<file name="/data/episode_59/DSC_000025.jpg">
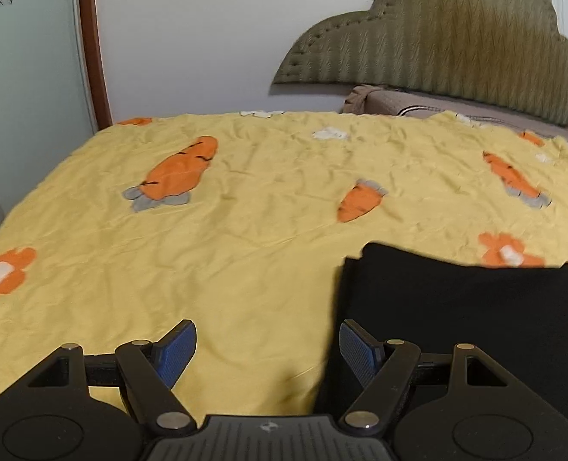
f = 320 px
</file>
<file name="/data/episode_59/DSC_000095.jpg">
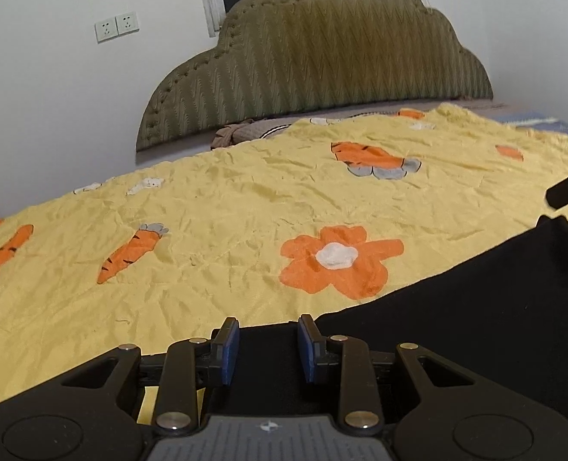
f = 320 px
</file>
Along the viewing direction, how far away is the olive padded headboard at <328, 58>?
128.0 centimetres

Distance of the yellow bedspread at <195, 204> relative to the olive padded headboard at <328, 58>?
120.2 centimetres

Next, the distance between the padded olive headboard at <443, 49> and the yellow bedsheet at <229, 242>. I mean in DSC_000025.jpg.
138.3 centimetres

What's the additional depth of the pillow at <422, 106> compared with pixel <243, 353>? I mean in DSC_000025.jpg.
74.4 centimetres

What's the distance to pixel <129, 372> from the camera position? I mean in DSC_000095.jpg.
7.4 centimetres

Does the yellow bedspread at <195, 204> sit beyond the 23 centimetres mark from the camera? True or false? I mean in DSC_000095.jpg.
true

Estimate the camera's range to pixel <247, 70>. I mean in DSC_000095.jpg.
118.5 centimetres

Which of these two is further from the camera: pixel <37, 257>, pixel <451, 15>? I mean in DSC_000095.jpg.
pixel <451, 15>

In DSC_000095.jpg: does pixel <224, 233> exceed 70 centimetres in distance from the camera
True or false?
false

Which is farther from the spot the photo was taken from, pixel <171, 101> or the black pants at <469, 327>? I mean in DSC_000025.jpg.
pixel <171, 101>

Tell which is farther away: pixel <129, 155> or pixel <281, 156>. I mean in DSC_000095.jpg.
pixel <129, 155>

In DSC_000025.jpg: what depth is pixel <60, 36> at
82.7 centimetres

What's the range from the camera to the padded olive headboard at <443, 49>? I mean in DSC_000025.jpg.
112.8 centimetres

